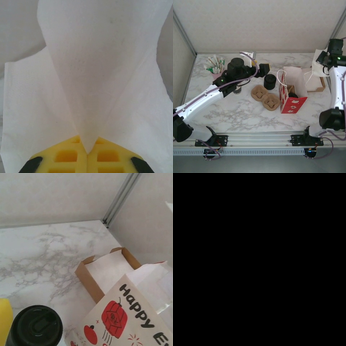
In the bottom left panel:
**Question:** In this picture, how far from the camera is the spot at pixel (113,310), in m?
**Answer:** 0.281 m.

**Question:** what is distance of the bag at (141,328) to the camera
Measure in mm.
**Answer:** 246 mm.

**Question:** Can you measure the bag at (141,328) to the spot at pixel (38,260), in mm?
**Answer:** 380 mm.

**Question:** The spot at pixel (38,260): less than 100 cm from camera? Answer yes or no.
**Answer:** Yes.

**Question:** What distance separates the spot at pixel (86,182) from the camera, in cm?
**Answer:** 63.2 cm.

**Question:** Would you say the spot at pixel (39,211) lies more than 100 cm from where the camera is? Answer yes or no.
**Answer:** No.

